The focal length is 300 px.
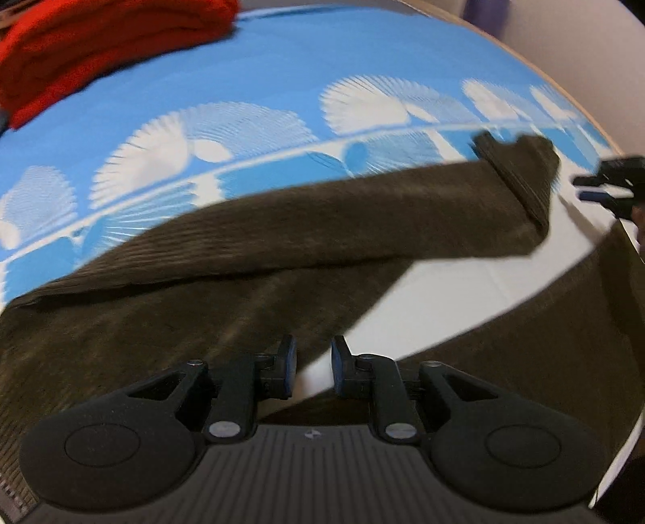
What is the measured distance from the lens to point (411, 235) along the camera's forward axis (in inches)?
9.99

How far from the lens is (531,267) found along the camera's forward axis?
0.274 metres

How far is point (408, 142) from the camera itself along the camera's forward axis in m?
0.347

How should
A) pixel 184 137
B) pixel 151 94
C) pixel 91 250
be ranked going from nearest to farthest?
pixel 91 250 → pixel 184 137 → pixel 151 94

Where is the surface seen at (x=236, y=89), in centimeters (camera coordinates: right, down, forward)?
(-11.6, -26.8, 38.1)

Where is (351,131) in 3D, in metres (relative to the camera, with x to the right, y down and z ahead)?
(0.046, -0.171, 0.345)

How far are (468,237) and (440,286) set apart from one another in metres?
0.065

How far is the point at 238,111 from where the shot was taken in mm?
352

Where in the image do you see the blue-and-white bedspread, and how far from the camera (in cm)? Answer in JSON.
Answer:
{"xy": [250, 133], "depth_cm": 33.0}

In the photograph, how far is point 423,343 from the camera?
226mm

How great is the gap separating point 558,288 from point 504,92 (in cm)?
51.6

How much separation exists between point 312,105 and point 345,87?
0.082 m

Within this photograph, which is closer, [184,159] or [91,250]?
[91,250]

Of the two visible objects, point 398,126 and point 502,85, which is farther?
point 502,85

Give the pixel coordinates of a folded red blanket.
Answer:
[100,48]

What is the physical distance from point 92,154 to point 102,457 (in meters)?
0.419

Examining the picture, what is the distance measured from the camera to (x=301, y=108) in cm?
36.2

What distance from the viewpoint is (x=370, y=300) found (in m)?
0.234

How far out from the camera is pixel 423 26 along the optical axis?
66.9cm
